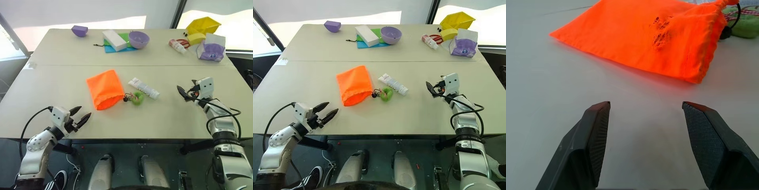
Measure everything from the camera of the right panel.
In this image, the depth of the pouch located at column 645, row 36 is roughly 163 mm.
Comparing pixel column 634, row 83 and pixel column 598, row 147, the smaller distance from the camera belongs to pixel column 598, row 147.
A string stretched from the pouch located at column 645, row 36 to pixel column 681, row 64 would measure 53 mm.
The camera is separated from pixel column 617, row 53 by 166 mm.
